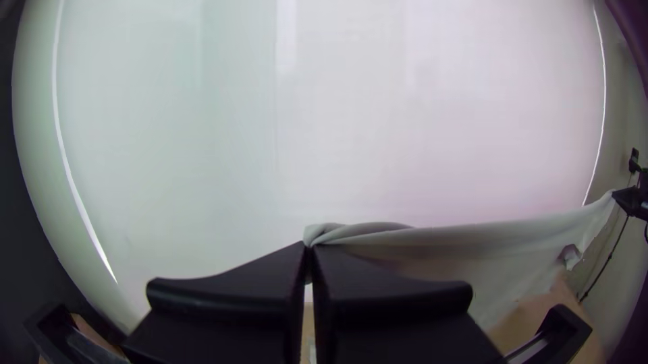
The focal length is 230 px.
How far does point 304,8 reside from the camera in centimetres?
27.3

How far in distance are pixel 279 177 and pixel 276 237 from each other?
0.418ft

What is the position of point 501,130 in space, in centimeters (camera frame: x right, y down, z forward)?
(38.7, -11.0, 34.1)

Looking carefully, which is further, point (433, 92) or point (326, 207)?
point (326, 207)

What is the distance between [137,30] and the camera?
26.9 cm

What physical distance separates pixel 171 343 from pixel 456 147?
45.4 cm

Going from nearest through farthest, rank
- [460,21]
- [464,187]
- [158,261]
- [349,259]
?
[349,259] → [460,21] → [464,187] → [158,261]

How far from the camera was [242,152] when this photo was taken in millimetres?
374

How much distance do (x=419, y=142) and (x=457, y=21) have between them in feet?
0.789

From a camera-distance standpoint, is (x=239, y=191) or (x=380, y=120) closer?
(x=380, y=120)

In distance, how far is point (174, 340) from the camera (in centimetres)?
3.1

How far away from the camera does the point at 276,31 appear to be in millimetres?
290

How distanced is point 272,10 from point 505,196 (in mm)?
603

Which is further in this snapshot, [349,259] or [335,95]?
[335,95]

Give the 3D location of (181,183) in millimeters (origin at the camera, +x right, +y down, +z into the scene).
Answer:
(-246, -2, 402)

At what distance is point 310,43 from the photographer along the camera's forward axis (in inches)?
11.74

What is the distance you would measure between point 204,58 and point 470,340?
41.2cm

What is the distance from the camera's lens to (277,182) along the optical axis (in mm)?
396

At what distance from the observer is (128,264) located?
0.526 metres

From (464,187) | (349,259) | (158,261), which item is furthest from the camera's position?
(158,261)

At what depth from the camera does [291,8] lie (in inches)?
10.76

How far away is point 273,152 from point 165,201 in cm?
26.1

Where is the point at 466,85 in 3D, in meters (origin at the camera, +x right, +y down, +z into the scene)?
(0.275, -0.175, 0.312)
